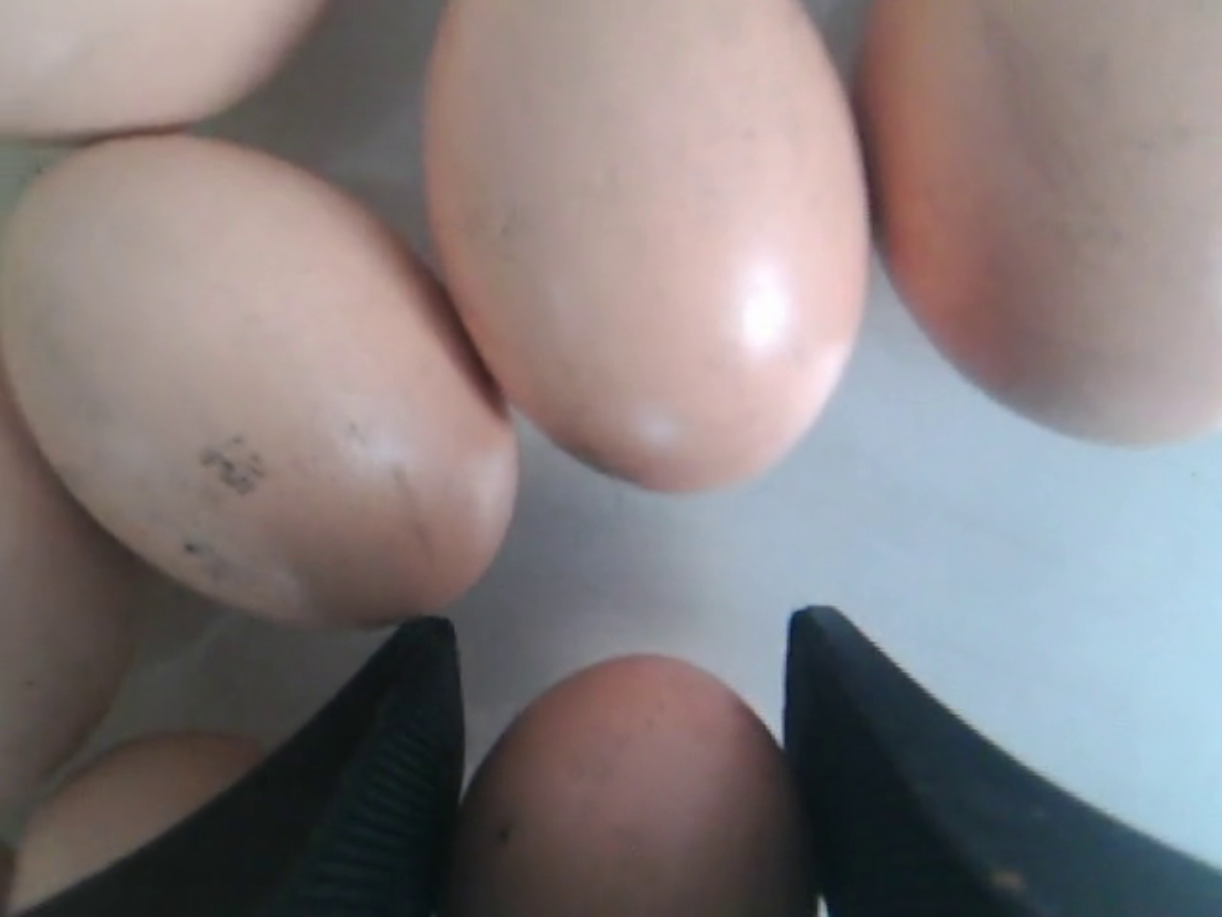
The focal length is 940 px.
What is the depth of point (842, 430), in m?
0.132
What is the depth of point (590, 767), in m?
0.090
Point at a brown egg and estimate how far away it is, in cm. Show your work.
Location: (634, 797)
Edges: (472, 787), (793, 787)
Apparent size = 793 - 472 = 321 px
Actual size ~ 3.2 cm
Depth = focal length * actual size / apparent size = 940 * 3.2 / 321 = 9.4 cm
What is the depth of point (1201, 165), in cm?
7.6
